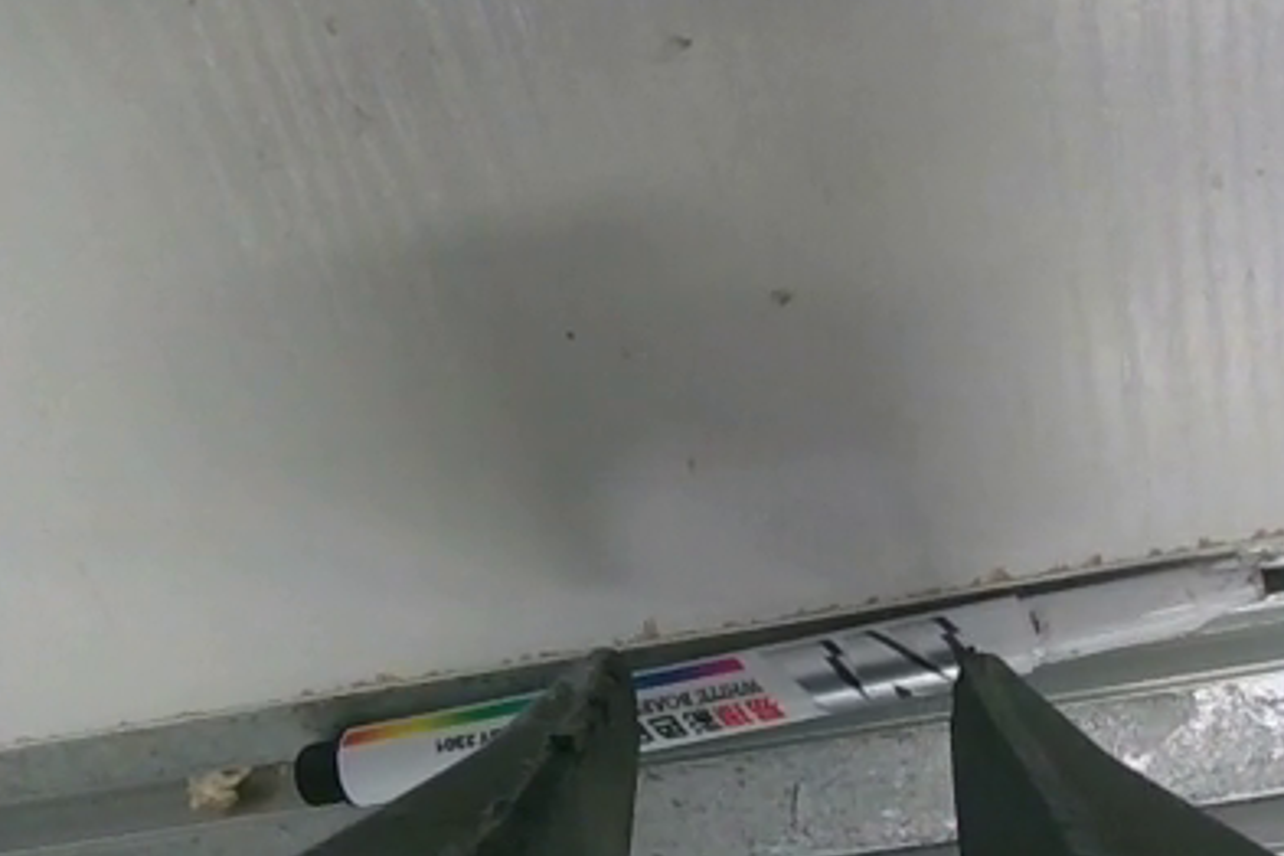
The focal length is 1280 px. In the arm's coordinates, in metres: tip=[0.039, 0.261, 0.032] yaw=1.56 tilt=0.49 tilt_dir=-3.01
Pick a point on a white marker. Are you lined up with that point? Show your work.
White marker: at (815, 677)
Where the gripper would land: (806, 630)
Error right in the image ≈ 0.001 m
Error up in the image ≈ -0.007 m
Image right, in the arm's axes = (cos(yaw), sin(yaw)) = (cos(1.56), sin(1.56)) = (0.011, 1.000)
Image up, in the arm's axes = (-sin(yaw), cos(yaw)) = (-1.000, 0.011)
Move = error right · image right + error up · image up = 0.001 · (0.011, 1.000) + (-0.007) · (-1.000, 0.011) = (0.007, 0.001) m
New position = tip + move = (0.039, 0.261) + (0.007, 0.001) = (0.046, 0.262) m
Distance to move = √(0.007² + 0.001²) = 0.007 m
Lined up (within 0.02 m)? 0.007 < 0.02, so yes
